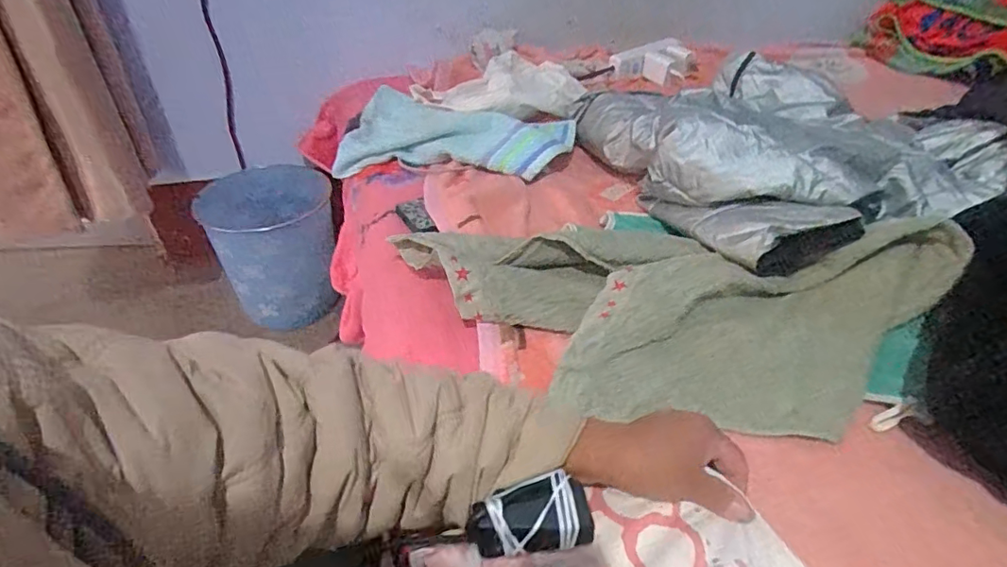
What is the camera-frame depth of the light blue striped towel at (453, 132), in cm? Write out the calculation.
Edge pixels: (344, 134), (575, 139)
Actual size across the line of sight ≈ 35.5 cm
Size in pixels = √((575 − 344)² + (139 − 134)²) = 231 px
Focal length ≈ 540 px
Depth = focal length × actual size / size in pixels = 540 × 35.5 / 231 = 83.0 cm
